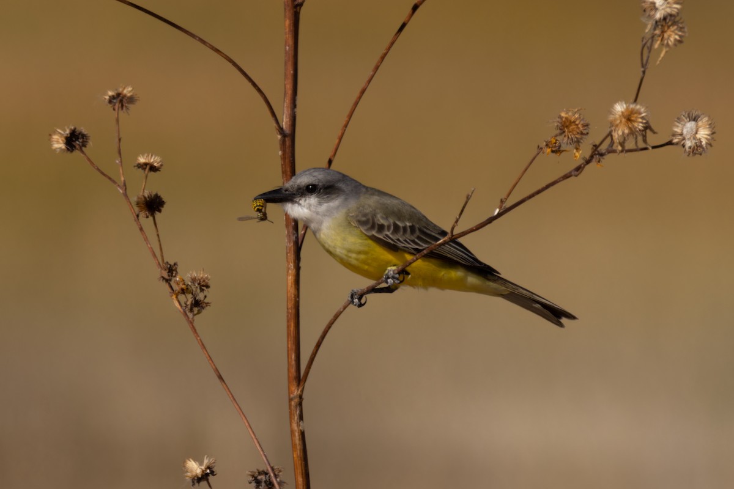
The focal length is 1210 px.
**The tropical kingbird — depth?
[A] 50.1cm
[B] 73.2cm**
[B]

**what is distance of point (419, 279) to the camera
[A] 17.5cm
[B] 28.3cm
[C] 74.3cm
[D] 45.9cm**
[C]

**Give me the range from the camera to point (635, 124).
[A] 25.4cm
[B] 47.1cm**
[B]

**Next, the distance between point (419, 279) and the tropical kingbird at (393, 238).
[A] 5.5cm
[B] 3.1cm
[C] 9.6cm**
[B]

